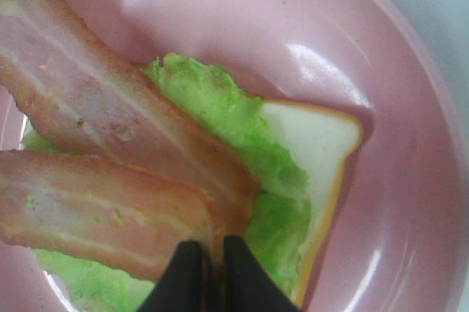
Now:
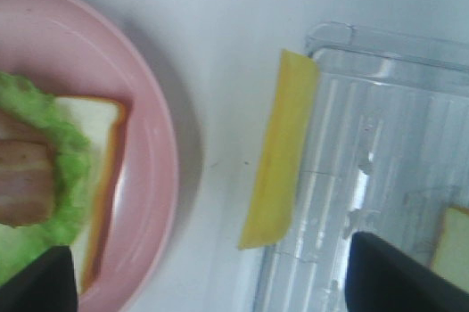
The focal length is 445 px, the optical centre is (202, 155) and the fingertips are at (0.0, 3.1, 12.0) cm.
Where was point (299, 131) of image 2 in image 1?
out of view
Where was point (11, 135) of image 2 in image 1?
[197, 152]
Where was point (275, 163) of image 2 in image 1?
out of view
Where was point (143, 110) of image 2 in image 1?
[393, 132]
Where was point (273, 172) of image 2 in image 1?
out of view
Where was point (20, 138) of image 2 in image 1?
[211, 162]
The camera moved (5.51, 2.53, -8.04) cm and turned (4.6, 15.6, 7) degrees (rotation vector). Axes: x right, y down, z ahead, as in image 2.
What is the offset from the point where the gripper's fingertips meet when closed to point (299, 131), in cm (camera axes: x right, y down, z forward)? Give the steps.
In image 1: out of view, so can't triangulate
Estimated depth ≈ 20.1 cm
Right of the camera = (x − centre x) × depth / focal length = (299 − 202) × 20.1 / 445 = 4.4 cm
Down from the camera = (y − centre y) × depth / focal length = (131 − 155) × 20.1 / 445 = -1.1 cm
From the fingertips = (right, down, depth) − fingertips = (4.4, -1.1, 20.1) − (0.0, 3.1, 12.0) = (4.4, -4.2, 8.1) cm
Between the fingers? no
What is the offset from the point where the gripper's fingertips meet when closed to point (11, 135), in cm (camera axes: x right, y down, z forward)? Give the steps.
In image 1: (197, 152)
Lens distortion: small
Corrected for the turn = (197, 152) rotated by (-4.6, -15.6, -7) degrees = (74, 197)
Parallax in x = 74 − 11 = 63 px
Pixels from centre = 74 − 202 = -128 px
Depth = (focal length × move right − pixels from centre × move ahead) / parallax = (445 × 5.51 − (-128) × (-8.04)) / 63 = (2451.95 − 1029.12) / 63 = 1422.83 / 63 = 22.6 cm
Right of the camera = (x − centre x) × depth / focal length = (11 − 202) × 22.6 / 445 = -9.7 cm
Down from the camera = (y − centre y) × depth / focal length = (135 − 155) × 22.6 / 445 = -1.0 cm
From the fingertips = (right, down, depth) − fingertips = (-9.7, -1.0, 22.6) − (0.0, 3.1, 12.0) = (-9.7, -4.1, 10.6) cm
Between the fingers? no
